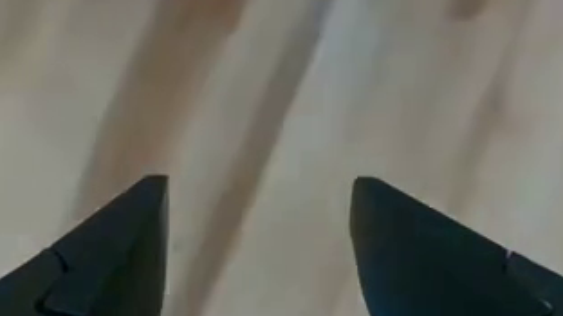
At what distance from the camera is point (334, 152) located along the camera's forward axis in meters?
0.31

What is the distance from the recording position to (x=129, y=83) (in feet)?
0.99

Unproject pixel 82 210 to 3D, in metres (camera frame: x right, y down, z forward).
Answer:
(-0.104, 0.027, 0.297)

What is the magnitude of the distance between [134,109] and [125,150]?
2.2cm

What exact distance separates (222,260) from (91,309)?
0.24m

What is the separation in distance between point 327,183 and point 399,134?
1.79 inches

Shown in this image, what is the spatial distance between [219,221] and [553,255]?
16.9 centimetres

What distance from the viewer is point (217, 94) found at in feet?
1.00

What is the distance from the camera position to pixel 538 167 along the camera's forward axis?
31.6cm

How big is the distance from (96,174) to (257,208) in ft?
0.28

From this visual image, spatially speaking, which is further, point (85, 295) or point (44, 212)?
point (44, 212)

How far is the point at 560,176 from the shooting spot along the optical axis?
31.7cm

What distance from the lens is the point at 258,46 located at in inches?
12.13

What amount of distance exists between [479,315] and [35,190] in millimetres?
273

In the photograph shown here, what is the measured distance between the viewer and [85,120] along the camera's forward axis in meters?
0.30

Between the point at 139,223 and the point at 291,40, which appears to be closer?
the point at 139,223

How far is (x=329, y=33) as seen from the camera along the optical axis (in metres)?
0.31

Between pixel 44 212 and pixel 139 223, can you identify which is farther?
pixel 44 212

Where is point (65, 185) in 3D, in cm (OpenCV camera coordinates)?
(-11.3, 1.4, 29.7)

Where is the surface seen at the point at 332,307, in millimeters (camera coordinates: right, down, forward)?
(25, 74, 305)

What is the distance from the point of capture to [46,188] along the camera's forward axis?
296 mm
